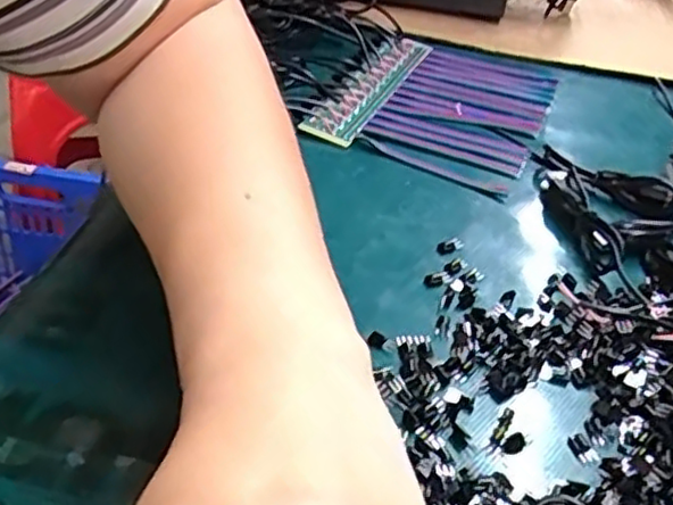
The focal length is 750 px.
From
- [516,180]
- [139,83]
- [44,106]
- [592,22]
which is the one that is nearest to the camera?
[139,83]

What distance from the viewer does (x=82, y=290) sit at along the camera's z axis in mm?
319

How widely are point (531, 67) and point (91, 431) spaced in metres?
0.393

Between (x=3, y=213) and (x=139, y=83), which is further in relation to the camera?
(x=3, y=213)

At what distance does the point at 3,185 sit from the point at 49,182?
81 millimetres

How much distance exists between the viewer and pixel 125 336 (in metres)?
0.301

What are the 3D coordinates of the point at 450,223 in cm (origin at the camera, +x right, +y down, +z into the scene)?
(5.7, -1.4, 37.3)

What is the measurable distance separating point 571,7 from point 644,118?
156 mm

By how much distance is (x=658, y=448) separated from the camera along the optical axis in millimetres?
266

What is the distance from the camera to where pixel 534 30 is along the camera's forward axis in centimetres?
56.8

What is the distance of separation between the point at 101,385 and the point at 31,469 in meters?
0.041

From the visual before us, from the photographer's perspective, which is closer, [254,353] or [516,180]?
[254,353]

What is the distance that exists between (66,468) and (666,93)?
1.433ft

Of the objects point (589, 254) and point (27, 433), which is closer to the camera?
point (27, 433)

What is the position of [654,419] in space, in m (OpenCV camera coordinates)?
(0.115, 0.060, 0.275)

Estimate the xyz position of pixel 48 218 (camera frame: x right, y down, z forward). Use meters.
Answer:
(-0.423, -0.049, 1.096)

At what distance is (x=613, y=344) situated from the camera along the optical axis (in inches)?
11.99

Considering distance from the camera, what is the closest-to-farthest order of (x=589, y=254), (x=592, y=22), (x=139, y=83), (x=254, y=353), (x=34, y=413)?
(x=254, y=353), (x=34, y=413), (x=139, y=83), (x=589, y=254), (x=592, y=22)

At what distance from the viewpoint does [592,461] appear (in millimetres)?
268

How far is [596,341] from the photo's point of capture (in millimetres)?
307

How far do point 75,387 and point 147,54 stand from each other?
0.134 m

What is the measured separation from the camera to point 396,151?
1.377ft

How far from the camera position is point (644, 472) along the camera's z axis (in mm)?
261
